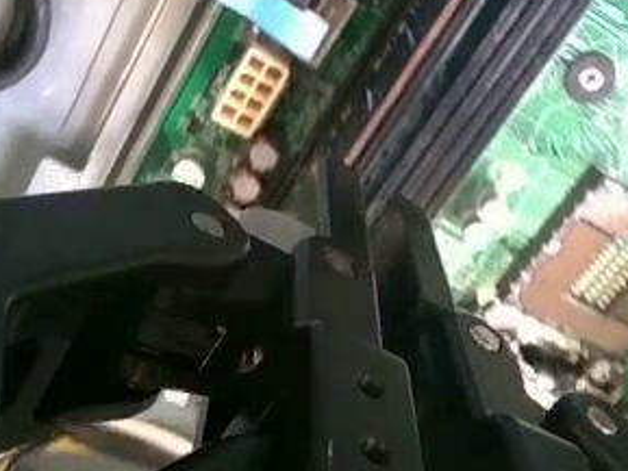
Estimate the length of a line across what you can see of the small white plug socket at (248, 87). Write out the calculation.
Actual size ≈ 1.2 cm
Edges: (230, 76), (276, 105)
Apparent size = √((276 - 230)² + (105 - 76)²) = 54 px
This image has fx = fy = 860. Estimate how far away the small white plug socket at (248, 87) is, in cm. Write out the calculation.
Depth = focal length · actual size / apparent size = 860 · 1.2 / 54 = 19.1 cm
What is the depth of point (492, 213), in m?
0.216
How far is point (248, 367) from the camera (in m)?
0.110
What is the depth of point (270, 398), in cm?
10.2
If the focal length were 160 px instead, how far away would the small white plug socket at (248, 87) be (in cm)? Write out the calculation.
Depth = focal length · actual size / apparent size = 160 · 1.2 / 54 = 3.6 cm
